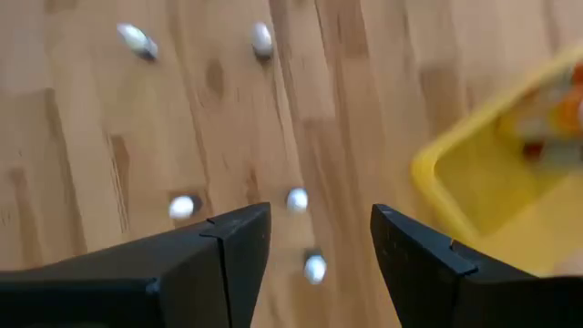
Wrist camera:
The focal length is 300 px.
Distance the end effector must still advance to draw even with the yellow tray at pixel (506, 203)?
About 16.7 centimeters along the axis.
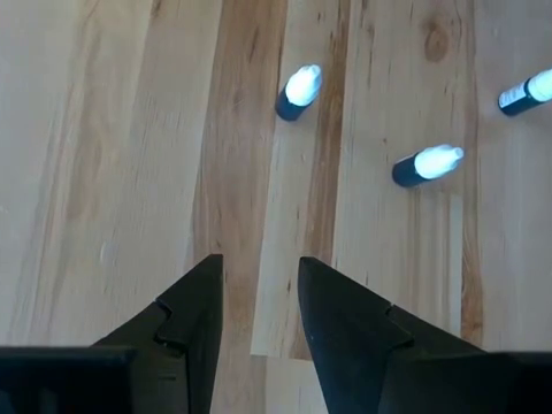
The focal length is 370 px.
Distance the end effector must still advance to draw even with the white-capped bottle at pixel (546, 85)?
About 14.9 centimeters along the axis.
